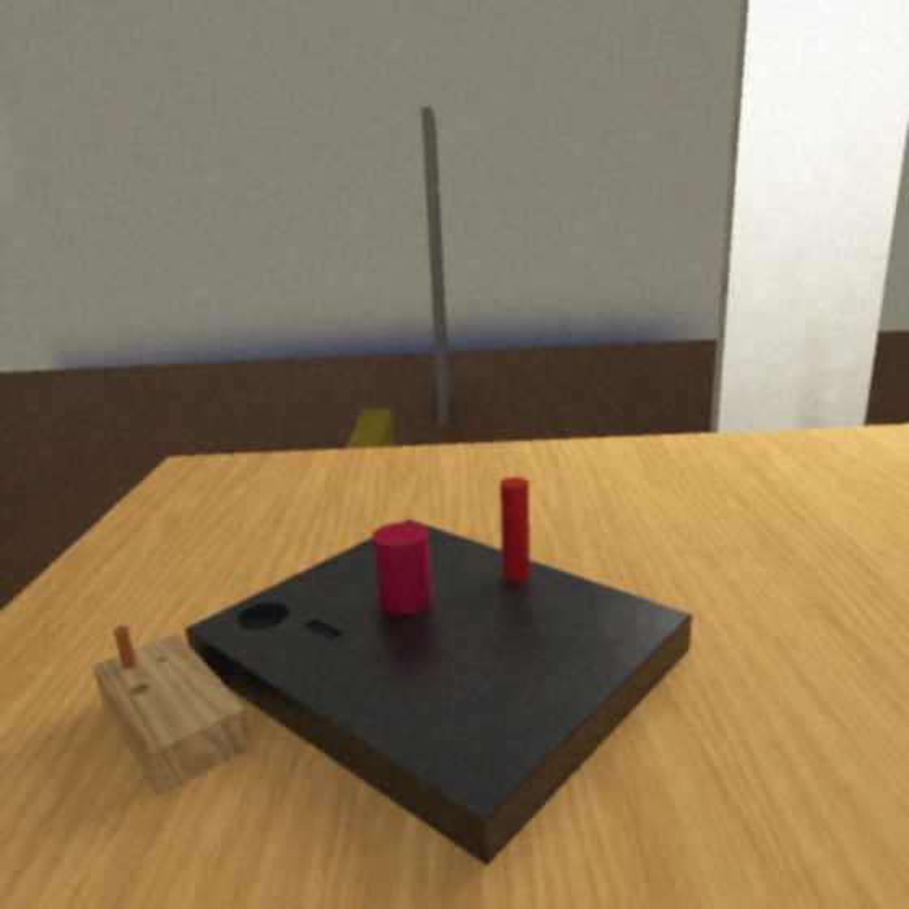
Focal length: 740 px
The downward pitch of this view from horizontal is 19 deg.
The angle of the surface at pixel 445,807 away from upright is 1 deg.
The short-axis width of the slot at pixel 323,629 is 0.008 m.
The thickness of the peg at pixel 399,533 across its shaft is 0.030 m.
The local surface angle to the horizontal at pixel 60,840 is 0 deg.
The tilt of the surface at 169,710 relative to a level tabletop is 0 deg.
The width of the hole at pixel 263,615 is 0.028 m.
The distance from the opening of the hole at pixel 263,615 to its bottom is 0.008 m.
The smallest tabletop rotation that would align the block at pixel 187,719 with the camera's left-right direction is 50 deg.
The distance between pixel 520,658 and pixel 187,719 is 0.152 m.
